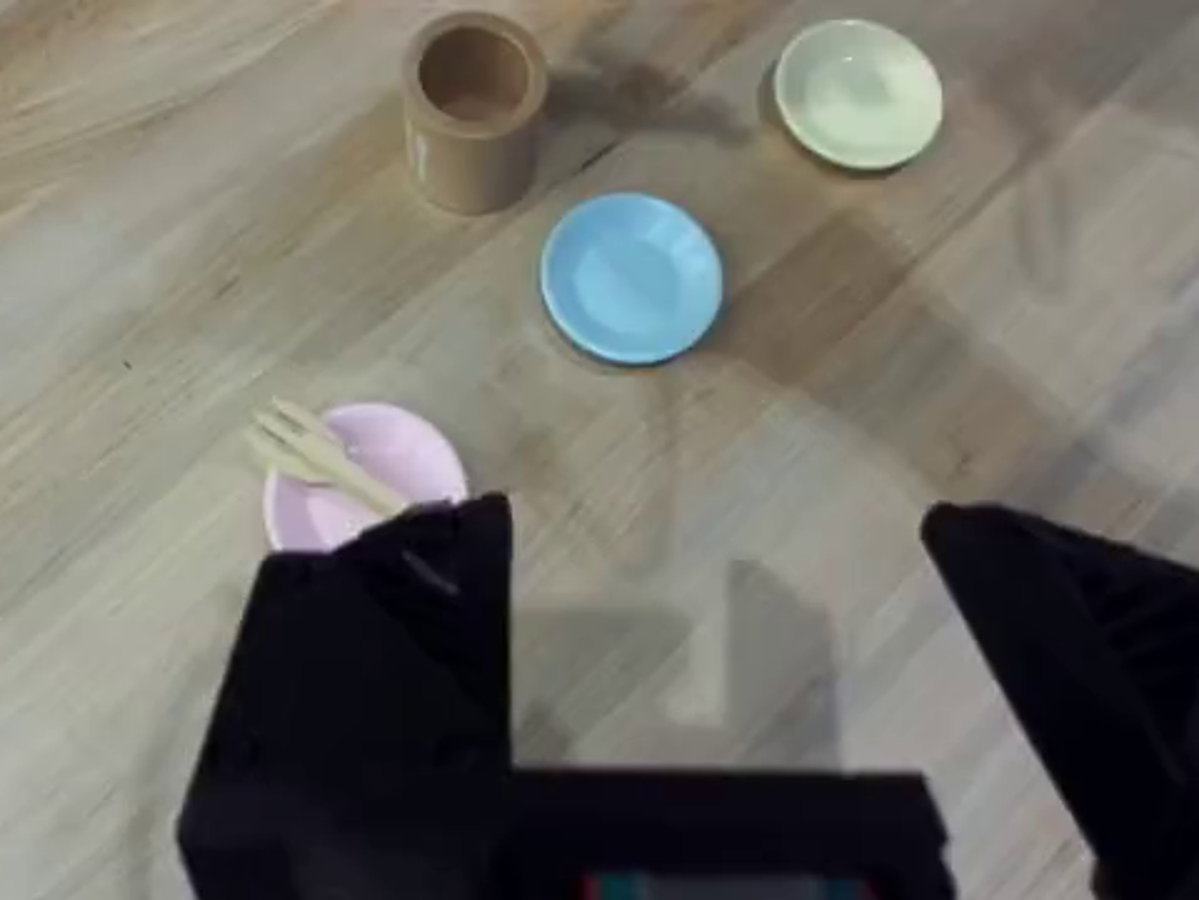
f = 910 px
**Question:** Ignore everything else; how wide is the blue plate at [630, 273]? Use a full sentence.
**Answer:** The physical width of the blue plate at [630, 273] comes out to 8 centimetres.

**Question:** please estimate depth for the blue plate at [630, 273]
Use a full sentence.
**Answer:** The distance from the camera to the blue plate at [630, 273] is 40 centimetres.

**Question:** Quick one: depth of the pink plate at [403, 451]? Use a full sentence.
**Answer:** The pink plate at [403, 451] lies at roughly 37 centimetres from the camera.

